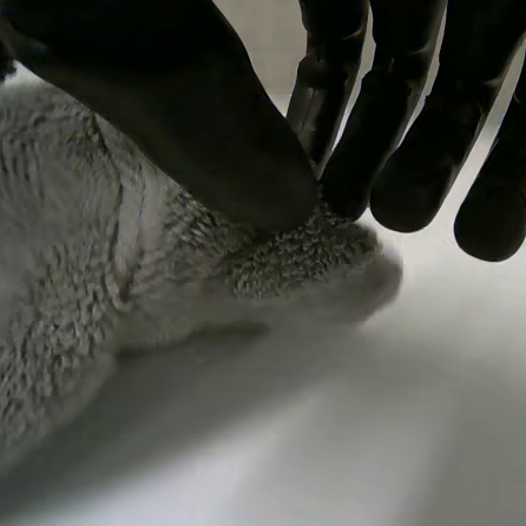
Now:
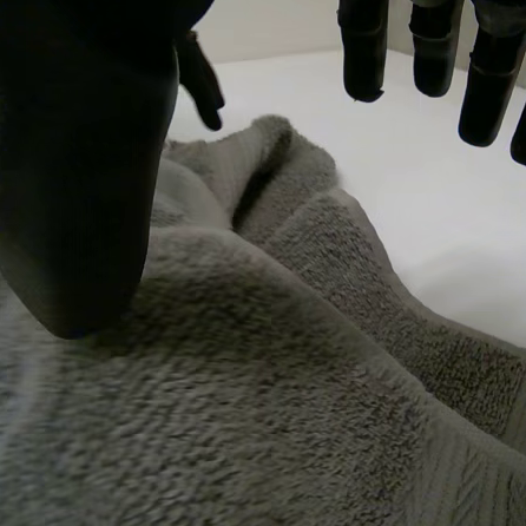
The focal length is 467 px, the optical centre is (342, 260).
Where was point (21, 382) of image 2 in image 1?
out of view
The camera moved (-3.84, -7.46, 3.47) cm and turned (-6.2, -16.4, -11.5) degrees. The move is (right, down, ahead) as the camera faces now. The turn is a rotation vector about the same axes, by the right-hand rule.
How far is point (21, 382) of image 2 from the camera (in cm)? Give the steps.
Same point in image 1: out of view, so can't triangulate
Depth by eye ≈ 11.2 cm
